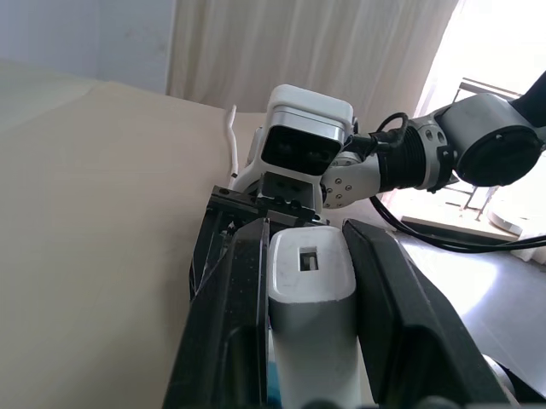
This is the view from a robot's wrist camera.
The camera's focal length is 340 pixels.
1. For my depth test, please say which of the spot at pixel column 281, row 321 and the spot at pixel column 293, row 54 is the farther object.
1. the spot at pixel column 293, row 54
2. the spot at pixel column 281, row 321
1. the spot at pixel column 293, row 54
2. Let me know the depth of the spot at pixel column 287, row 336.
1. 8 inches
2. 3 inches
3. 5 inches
2. 3 inches
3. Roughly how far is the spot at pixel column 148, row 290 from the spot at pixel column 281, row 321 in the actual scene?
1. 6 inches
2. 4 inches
1. 6 inches
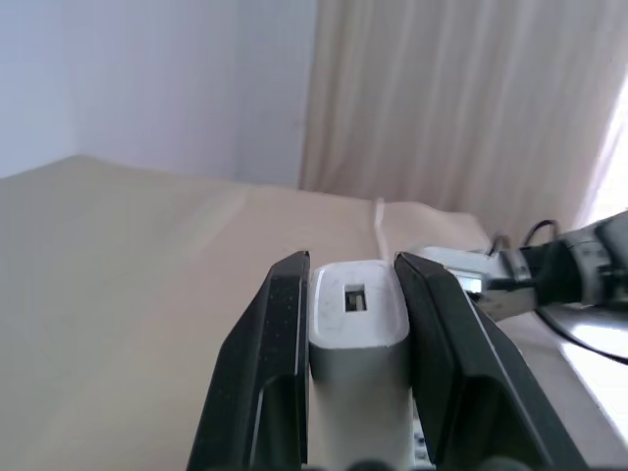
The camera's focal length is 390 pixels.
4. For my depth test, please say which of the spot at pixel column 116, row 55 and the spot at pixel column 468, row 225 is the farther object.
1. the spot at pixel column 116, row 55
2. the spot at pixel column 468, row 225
1. the spot at pixel column 116, row 55
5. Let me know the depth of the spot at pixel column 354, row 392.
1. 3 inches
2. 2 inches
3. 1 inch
1. 3 inches
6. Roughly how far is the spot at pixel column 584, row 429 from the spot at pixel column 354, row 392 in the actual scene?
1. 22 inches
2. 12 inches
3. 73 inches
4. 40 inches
2. 12 inches
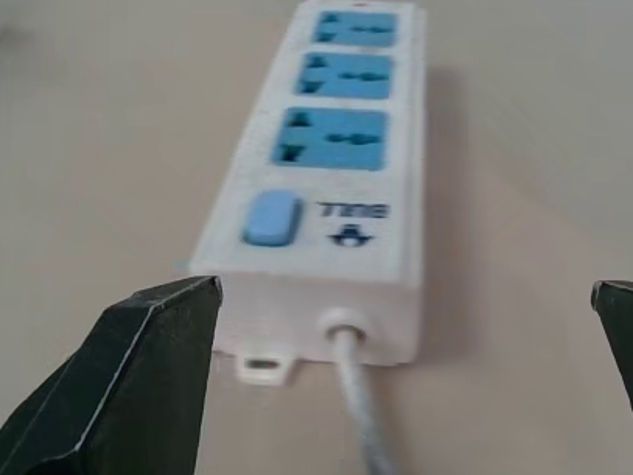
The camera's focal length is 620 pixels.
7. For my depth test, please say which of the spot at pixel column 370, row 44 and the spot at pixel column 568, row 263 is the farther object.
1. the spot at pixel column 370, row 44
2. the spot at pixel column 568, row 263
1. the spot at pixel column 370, row 44
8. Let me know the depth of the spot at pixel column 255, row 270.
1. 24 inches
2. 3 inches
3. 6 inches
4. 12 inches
3. 6 inches
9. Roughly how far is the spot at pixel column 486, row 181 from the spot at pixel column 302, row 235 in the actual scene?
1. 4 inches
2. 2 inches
1. 4 inches
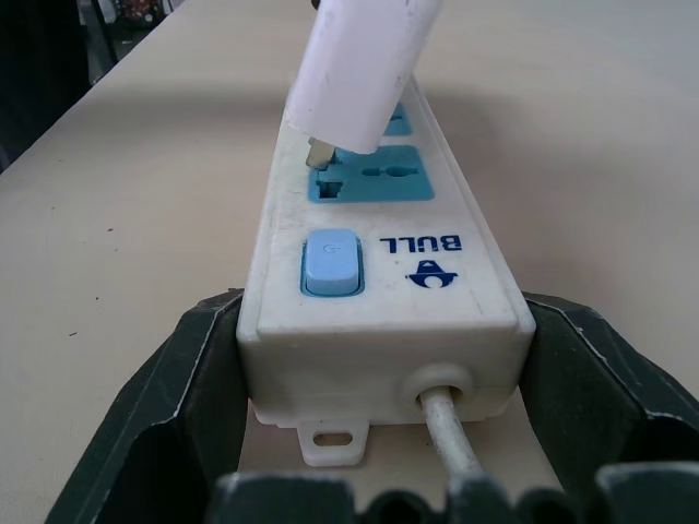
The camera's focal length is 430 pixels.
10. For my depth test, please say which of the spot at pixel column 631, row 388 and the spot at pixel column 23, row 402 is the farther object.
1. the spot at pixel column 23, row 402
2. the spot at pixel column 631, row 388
1. the spot at pixel column 23, row 402
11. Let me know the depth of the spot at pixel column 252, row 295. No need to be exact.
3 inches
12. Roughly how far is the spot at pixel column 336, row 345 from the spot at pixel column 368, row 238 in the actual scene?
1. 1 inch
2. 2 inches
1. 1 inch
